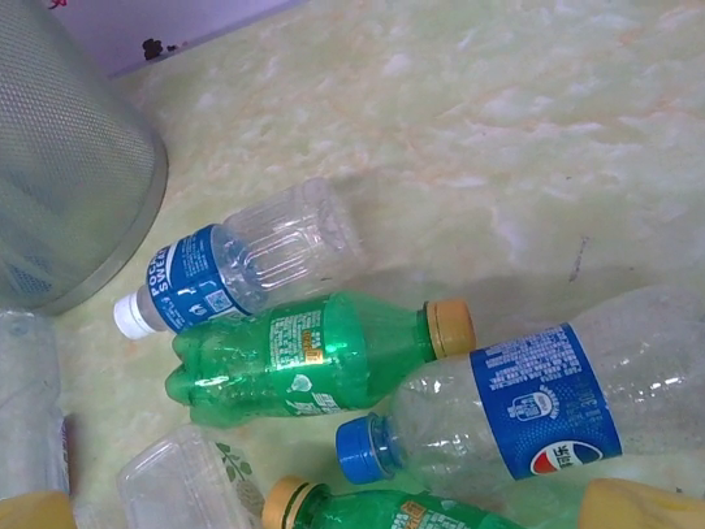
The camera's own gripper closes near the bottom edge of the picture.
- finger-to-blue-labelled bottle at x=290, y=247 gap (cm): 20
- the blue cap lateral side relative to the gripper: right
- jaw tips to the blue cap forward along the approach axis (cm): 12
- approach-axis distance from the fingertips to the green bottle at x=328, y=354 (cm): 14
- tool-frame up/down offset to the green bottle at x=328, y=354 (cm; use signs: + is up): -4
